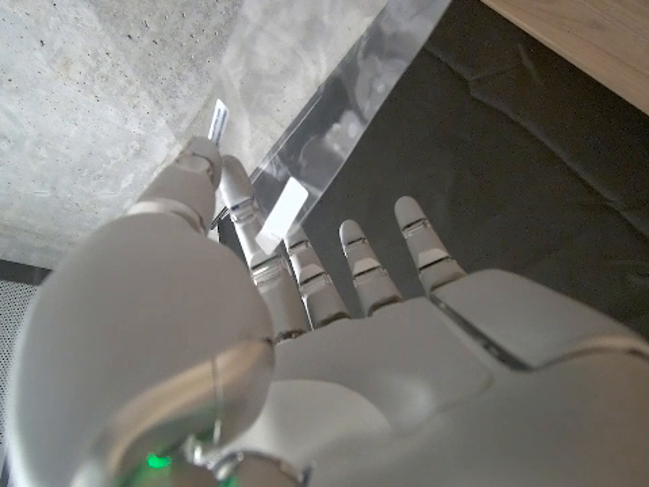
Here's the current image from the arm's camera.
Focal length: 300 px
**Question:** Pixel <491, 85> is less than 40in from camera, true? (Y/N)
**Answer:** Y

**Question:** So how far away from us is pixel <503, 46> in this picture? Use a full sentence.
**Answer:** From where the picture was taken, pixel <503, 46> is about 22.6in away.

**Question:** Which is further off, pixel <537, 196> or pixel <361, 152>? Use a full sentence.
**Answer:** Between pixel <361, 152> and pixel <537, 196>, the one that lies farther from the camera is pixel <361, 152>.

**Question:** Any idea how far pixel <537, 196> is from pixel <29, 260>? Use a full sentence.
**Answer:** As the crow flies, pixel <537, 196> to pixel <29, 260> is 60.7in.

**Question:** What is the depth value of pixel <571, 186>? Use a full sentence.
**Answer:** The range from the camera to pixel <571, 186> is 18.0in.

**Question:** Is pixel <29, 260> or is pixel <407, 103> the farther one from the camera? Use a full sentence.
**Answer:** Of pixel <29, 260> and pixel <407, 103>, the one sitting further away is pixel <29, 260>.

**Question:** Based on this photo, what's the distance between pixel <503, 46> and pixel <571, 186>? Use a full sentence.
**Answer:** The Euclidean distance from pixel <503, 46> to pixel <571, 186> measures 10.8in.

